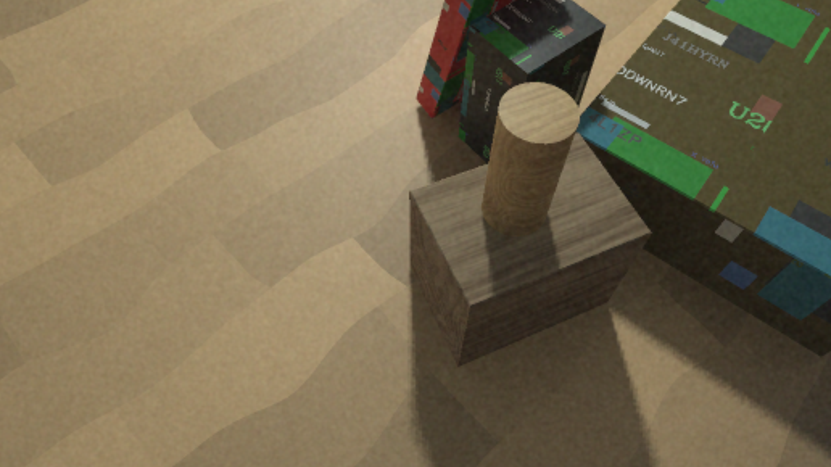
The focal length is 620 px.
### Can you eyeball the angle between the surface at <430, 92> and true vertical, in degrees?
1

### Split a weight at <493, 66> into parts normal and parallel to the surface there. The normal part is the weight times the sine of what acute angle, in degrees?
0

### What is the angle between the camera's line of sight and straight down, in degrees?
31

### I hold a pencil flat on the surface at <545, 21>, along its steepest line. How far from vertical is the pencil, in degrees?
90

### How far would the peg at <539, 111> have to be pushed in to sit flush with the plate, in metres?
0.06

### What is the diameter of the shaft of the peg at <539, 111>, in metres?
0.03

